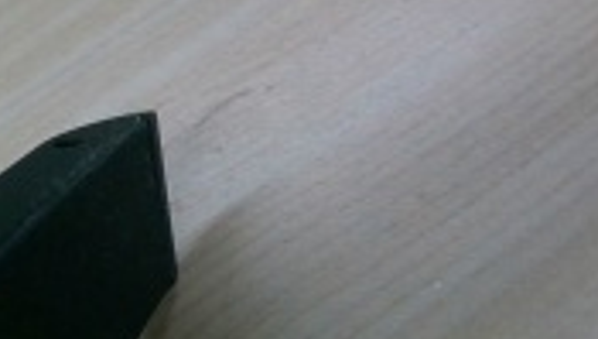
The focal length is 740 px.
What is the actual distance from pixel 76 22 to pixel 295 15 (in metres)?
0.034

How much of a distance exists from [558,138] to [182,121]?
55 millimetres

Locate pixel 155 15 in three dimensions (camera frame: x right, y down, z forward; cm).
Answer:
(-2.2, -2.4, 12.2)

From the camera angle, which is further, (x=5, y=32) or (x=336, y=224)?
(x=5, y=32)

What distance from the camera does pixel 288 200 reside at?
0.352ft

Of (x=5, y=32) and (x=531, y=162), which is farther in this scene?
(x=5, y=32)

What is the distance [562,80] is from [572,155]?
0.48 inches

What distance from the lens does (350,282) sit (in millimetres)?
102

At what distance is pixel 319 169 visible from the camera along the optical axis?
10.8 cm

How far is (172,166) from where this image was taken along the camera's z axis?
113 millimetres

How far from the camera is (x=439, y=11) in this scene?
0.113 metres

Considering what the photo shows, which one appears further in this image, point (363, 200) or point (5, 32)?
point (5, 32)

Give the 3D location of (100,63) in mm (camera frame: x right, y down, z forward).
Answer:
(-29, -17, 121)

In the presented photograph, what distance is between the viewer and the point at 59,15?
4.95 inches

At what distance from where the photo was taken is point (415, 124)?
0.353ft

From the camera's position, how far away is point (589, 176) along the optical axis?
0.100 meters

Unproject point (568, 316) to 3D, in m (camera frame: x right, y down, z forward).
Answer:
(0.035, 0.020, 0.094)

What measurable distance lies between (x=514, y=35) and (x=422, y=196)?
29mm

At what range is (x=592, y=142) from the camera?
102 millimetres

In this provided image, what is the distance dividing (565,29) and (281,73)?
44 mm

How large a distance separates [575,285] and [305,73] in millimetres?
50
